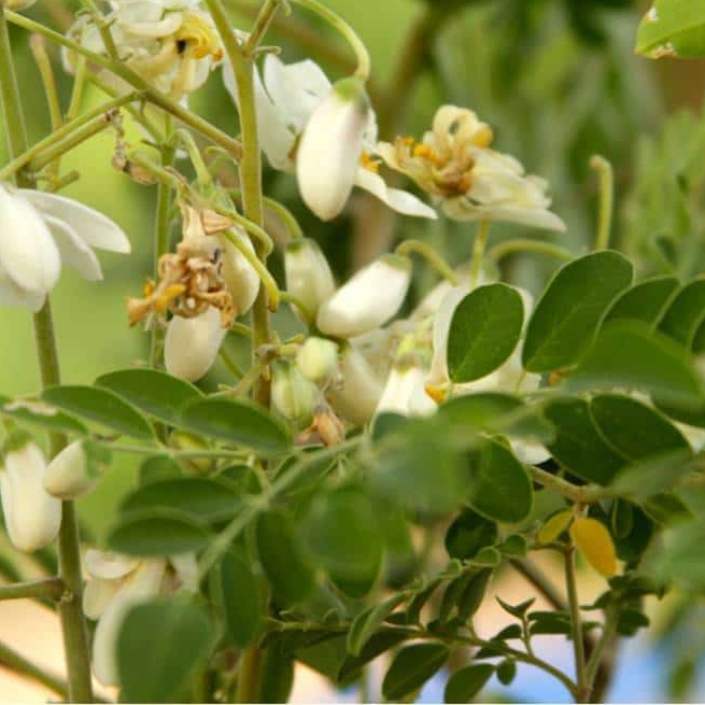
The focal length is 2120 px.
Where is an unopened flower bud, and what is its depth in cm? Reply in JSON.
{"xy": [332, 149], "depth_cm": 22.4}
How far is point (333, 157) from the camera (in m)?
0.224
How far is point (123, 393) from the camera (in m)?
0.220
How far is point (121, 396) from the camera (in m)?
0.217
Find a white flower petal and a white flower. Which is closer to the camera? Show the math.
White flower petal: pixel (18, 239), depth ≈ 21.8 cm
White flower: pixel (292, 118), depth ≈ 24.2 cm
Comparison: 21.8 < 24.2
Closer: white flower petal
